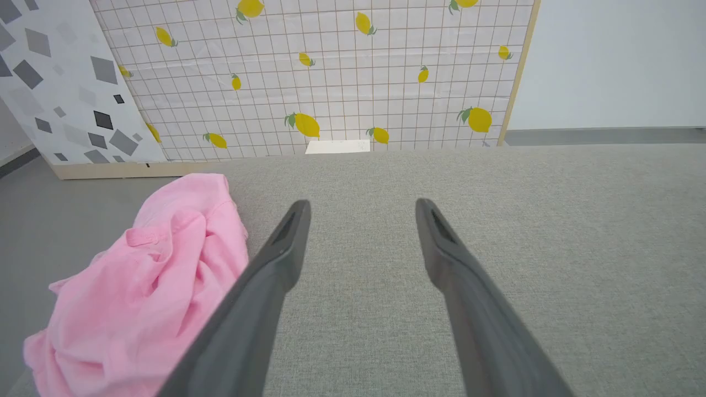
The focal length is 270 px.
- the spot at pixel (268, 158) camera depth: 17.3 inches
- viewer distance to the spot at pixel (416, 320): 8.2 inches
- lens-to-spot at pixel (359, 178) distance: 14.5 inches
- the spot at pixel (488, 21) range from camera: 27.4 inches
